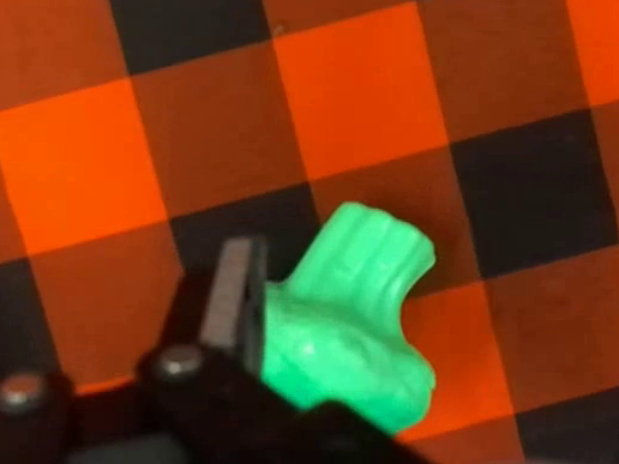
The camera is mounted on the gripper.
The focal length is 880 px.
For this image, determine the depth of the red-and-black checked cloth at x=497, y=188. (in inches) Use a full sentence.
Measured from the camera, the red-and-black checked cloth at x=497, y=188 is 9.6 in away.
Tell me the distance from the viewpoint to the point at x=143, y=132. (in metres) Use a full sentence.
The z-distance from the camera to the point at x=143, y=132 is 0.243 m.
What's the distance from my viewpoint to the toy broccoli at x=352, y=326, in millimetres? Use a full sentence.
The camera sees the toy broccoli at x=352, y=326 at a depth of 204 mm.
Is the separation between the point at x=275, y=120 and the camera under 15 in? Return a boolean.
True
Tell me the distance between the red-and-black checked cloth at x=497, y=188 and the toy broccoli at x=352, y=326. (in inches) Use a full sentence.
The 3D distance between the red-and-black checked cloth at x=497, y=188 and the toy broccoli at x=352, y=326 comes to 2.7 in.
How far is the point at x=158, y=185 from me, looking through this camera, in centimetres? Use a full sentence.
Seen from the camera, the point at x=158, y=185 lies at a depth of 24.6 cm.
